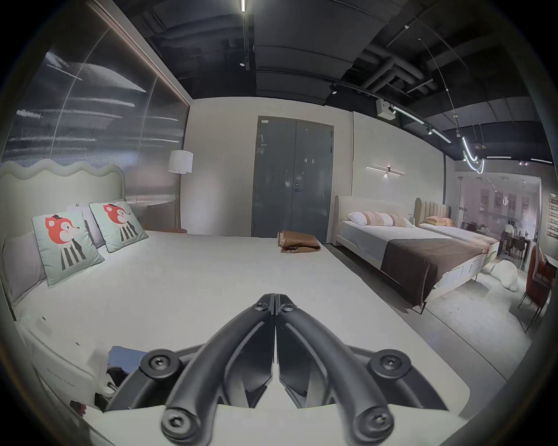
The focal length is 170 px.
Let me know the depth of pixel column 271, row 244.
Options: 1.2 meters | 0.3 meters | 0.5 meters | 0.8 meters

1.2 meters

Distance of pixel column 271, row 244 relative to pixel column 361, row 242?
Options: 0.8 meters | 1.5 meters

1.5 meters

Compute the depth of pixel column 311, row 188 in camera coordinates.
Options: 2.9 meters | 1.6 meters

2.9 meters

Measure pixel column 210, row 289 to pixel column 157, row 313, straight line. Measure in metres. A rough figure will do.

0.2 meters

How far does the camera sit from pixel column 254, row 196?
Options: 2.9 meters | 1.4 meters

2.9 meters

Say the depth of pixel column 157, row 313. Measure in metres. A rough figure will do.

0.4 meters

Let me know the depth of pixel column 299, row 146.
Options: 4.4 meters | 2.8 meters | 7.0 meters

2.8 meters

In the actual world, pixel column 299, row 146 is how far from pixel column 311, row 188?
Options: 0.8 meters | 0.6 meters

0.8 meters

